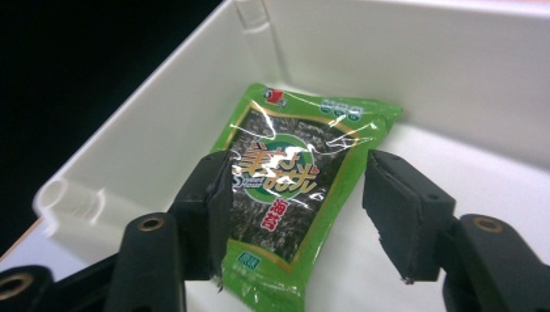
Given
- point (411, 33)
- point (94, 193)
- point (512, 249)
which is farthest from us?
point (94, 193)

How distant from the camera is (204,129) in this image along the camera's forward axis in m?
0.212

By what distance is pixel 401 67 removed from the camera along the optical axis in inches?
6.58

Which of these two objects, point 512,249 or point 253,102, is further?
point 253,102

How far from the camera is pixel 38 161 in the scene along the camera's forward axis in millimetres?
677

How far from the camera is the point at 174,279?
0.170 feet

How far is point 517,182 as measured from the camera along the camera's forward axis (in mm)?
155

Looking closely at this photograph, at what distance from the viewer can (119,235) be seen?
0.172m

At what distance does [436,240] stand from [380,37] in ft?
0.419

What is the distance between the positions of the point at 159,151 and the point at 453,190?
7.27 inches

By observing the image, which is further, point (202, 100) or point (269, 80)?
point (269, 80)

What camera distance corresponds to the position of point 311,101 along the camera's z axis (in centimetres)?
19.5

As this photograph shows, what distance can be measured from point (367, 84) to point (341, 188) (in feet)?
0.253

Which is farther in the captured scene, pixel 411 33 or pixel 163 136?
pixel 163 136

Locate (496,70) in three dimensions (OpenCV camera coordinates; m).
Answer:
(0.106, -0.041, 0.135)

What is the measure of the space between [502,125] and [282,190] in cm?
12.6

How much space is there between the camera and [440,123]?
17.8 centimetres

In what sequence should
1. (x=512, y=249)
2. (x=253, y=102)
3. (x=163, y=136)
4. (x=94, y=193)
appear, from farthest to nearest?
(x=253, y=102)
(x=163, y=136)
(x=94, y=193)
(x=512, y=249)

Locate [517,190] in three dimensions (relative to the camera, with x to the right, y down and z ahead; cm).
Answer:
(13.1, 1.9, 15.3)

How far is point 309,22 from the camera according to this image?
0.187 metres

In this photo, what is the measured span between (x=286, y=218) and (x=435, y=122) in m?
0.112

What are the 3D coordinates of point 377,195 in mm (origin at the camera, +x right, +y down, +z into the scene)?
(33, 13, 92)

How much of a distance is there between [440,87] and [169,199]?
0.192m
